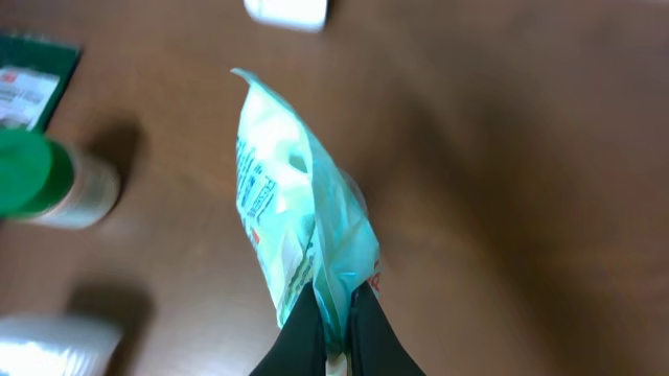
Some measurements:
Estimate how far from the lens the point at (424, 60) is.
Around 352 millimeters.
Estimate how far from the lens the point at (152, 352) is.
Around 288 millimeters.
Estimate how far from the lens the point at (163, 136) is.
Around 338 millimeters.
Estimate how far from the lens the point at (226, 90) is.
Around 349 millimeters.
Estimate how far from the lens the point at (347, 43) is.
Around 360 millimeters.
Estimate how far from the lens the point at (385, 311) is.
Around 292 millimeters.
